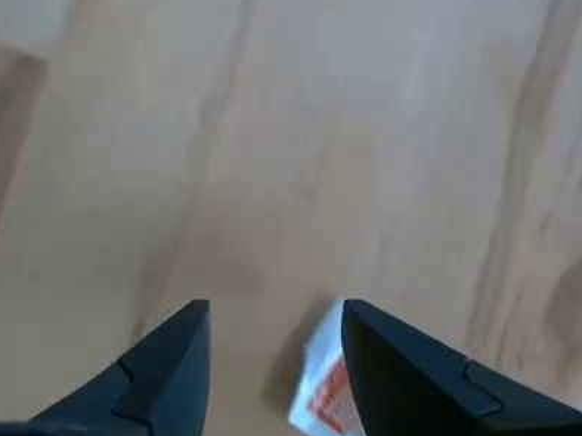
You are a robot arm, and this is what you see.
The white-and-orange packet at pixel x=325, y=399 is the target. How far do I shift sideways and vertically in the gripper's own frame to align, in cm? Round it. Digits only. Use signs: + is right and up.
(1, -3)
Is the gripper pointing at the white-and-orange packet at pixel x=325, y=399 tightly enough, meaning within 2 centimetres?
no
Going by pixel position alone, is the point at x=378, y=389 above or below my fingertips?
below
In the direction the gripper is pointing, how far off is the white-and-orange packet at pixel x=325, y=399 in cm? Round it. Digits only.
1
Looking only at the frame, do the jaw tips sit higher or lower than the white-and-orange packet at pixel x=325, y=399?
higher
